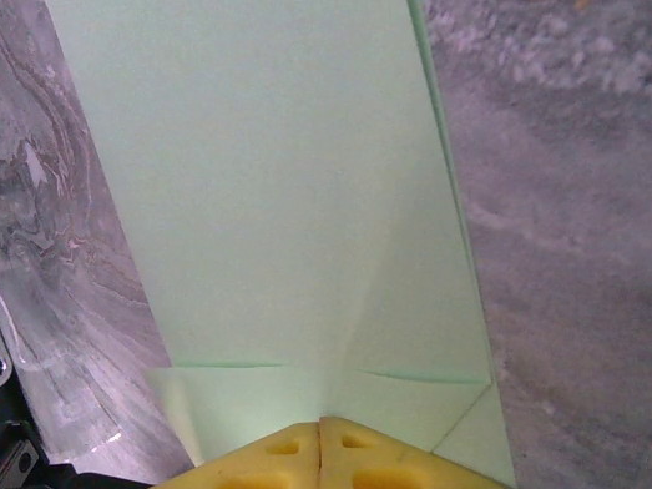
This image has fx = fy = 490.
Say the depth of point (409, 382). Roughly 73 mm from the viewpoint.
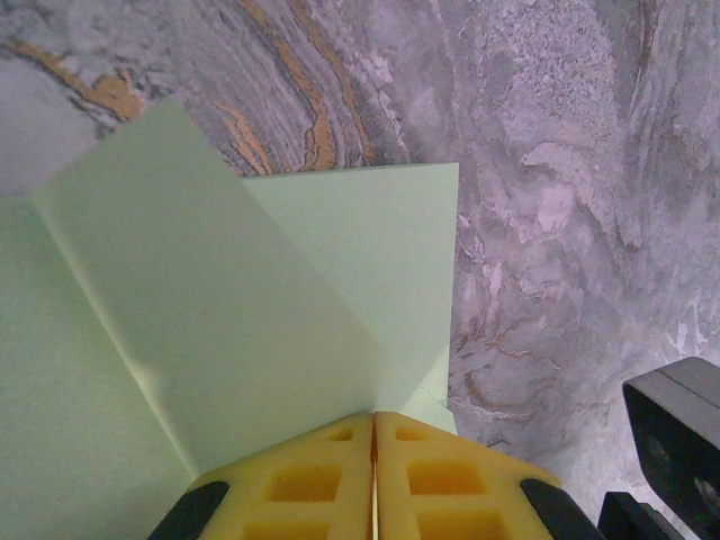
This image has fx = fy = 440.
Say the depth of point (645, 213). Roughly 200 mm from the viewpoint.
